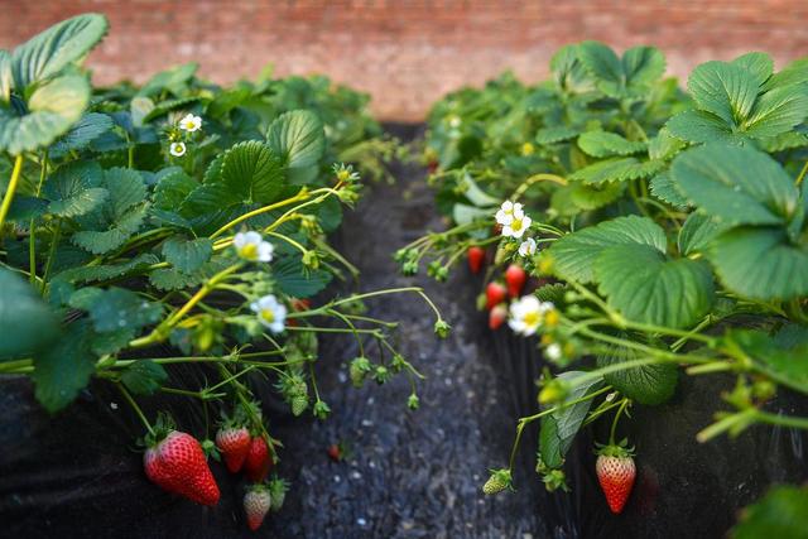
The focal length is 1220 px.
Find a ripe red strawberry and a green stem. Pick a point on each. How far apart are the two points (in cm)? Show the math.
Ripe red strawberry: pixel (181, 467), depth ≈ 70.5 cm
Green stem: pixel (33, 222), depth ≈ 74.1 cm
Offset across the image ≈ 17.2 cm
Depth offset = 74.1 - 70.5 = 3.6 cm
Straight-line distance = √(offset across the image² + depth offset²) = √(17.2² + 3.6²) = 17.6 cm
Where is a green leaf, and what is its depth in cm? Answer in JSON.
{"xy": [735, 184], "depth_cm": 62.9}
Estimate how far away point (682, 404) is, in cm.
74.8
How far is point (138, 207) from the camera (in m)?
0.775
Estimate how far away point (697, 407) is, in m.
0.740
